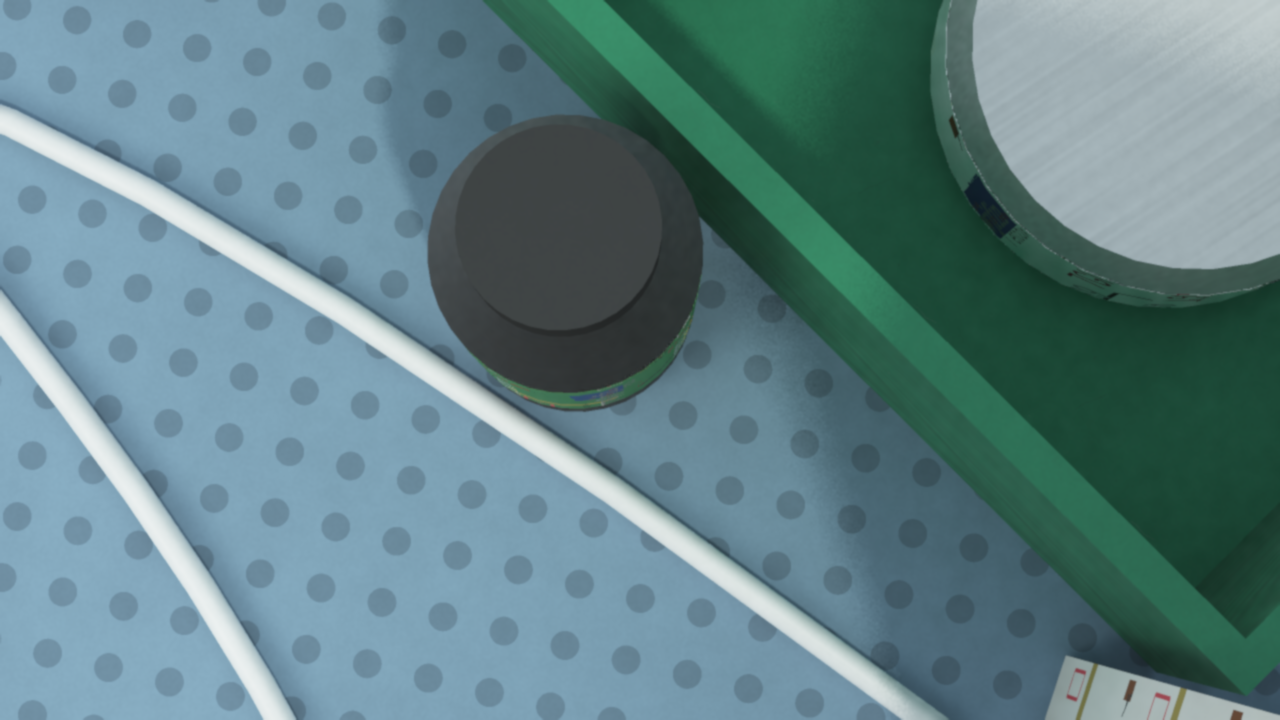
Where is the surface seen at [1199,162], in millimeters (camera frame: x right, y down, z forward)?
(96, -34, 466)

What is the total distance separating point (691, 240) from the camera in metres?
0.422

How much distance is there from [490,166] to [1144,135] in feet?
0.430

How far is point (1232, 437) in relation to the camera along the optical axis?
0.498 meters

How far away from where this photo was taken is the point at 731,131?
42.9 cm

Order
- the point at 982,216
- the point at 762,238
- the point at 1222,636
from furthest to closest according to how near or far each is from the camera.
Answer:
the point at 982,216, the point at 762,238, the point at 1222,636

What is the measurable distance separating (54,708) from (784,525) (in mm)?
138

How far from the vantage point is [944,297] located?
1.640ft

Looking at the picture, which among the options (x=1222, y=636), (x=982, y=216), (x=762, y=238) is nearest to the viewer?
(x=1222, y=636)

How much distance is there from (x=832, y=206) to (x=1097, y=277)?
2.15 inches

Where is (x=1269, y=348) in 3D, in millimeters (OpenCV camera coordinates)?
(116, -2, 499)

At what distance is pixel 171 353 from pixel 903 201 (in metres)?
0.138

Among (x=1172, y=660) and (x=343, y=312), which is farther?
(x=343, y=312)

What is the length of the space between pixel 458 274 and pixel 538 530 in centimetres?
9.8

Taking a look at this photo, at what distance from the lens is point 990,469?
45.5cm

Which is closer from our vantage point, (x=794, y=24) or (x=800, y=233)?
(x=800, y=233)

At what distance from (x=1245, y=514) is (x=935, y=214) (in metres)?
0.079

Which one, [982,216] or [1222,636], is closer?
[1222,636]

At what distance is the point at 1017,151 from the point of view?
466mm

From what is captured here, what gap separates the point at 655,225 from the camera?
393 millimetres

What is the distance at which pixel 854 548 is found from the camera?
0.500 m

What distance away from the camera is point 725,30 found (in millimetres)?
503

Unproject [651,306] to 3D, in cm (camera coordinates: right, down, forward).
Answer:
(0.2, -0.8, 41.3)
